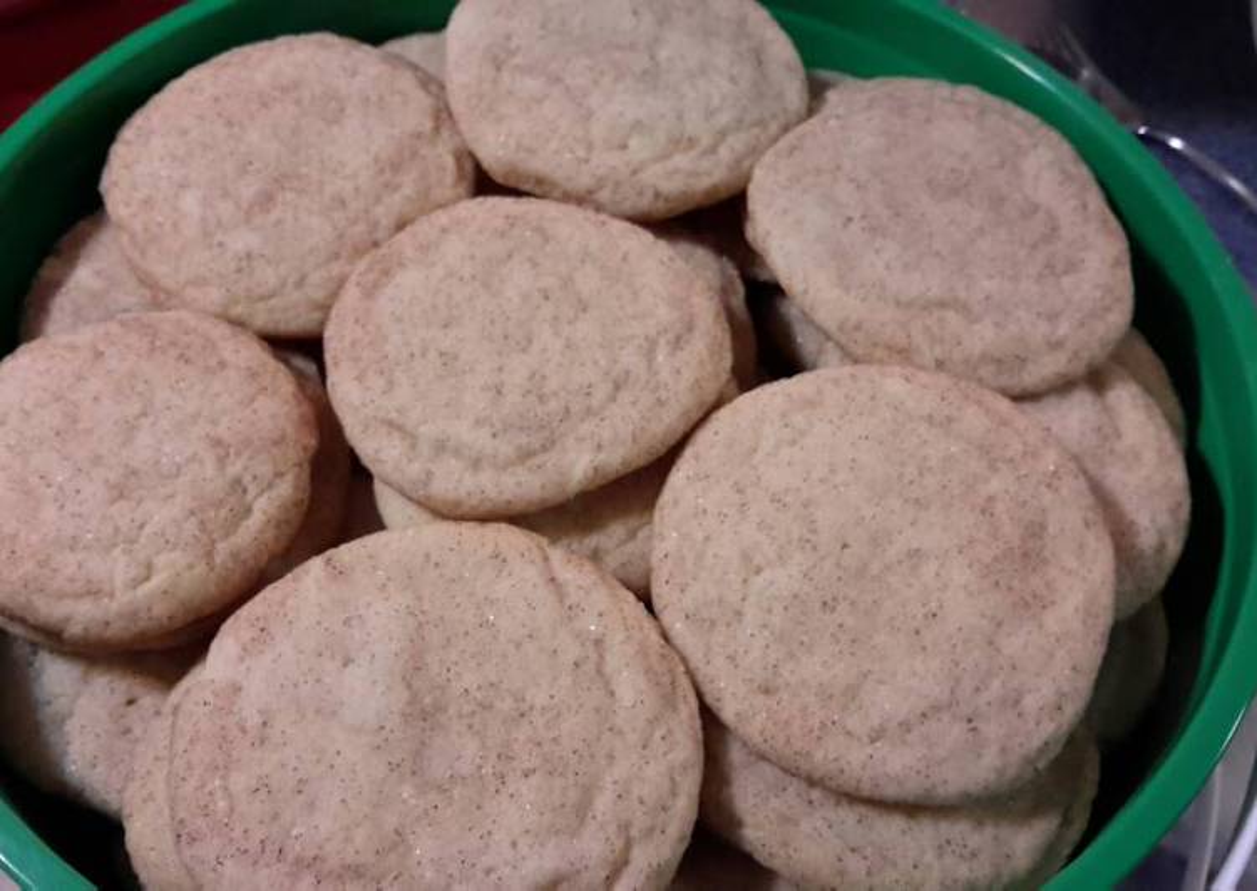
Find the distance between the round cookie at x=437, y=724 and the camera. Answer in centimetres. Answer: 27.7cm
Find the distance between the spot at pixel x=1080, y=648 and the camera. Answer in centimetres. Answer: 28.3cm
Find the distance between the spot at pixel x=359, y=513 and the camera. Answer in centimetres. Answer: 32.0cm
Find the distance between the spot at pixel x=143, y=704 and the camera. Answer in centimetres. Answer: 30.4cm
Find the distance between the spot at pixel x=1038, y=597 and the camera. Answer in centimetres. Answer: 28.6cm
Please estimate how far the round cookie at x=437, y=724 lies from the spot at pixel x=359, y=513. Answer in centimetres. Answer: 5.6cm
